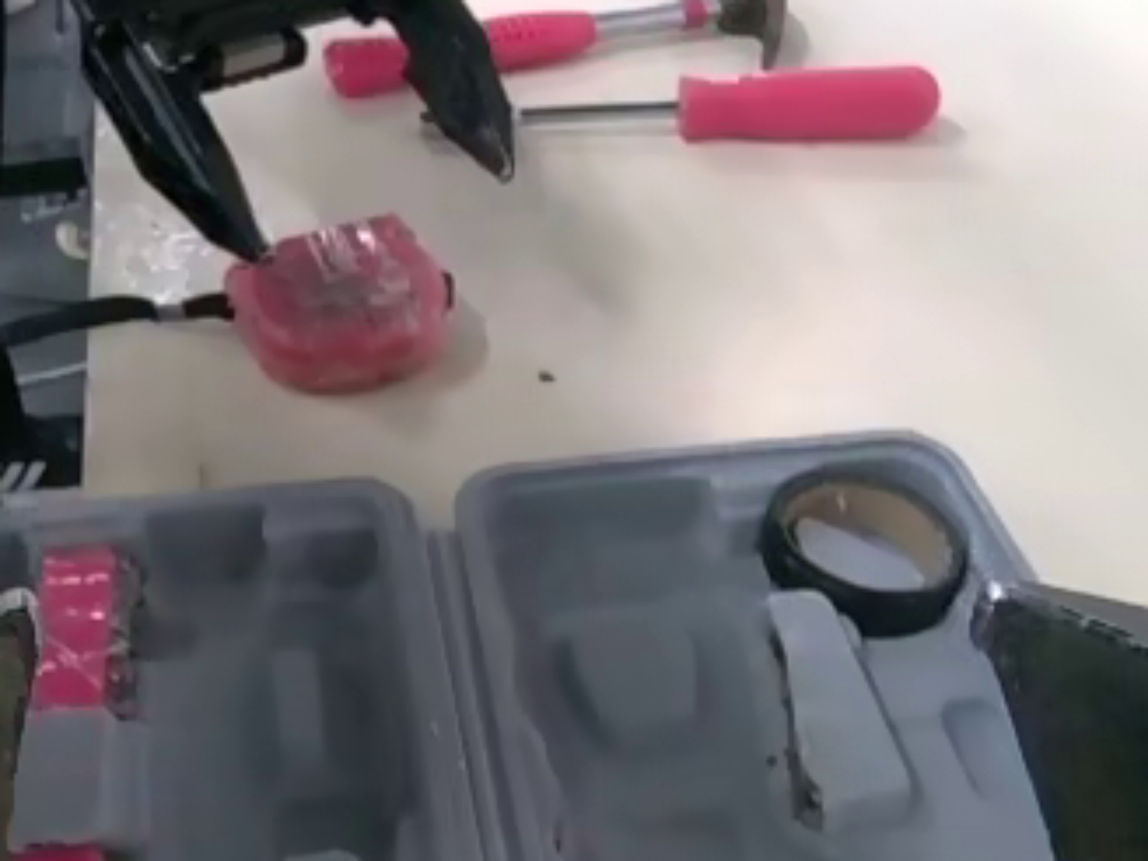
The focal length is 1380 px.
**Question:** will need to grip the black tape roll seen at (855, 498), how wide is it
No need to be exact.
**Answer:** Roughly 44 mm.

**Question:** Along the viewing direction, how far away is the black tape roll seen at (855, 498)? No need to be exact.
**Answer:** Roughly 317 mm.

